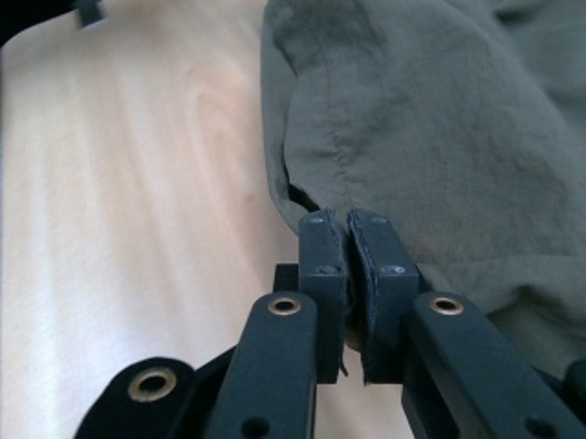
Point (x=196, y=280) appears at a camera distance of 0.18 metres.
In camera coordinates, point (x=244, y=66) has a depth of 0.26 metres.
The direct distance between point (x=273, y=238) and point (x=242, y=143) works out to 0.07 metres.
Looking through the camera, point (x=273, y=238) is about 0.18 metres away.
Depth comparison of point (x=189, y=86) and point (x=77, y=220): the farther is point (x=189, y=86).
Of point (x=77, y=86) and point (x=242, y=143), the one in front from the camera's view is point (x=242, y=143).
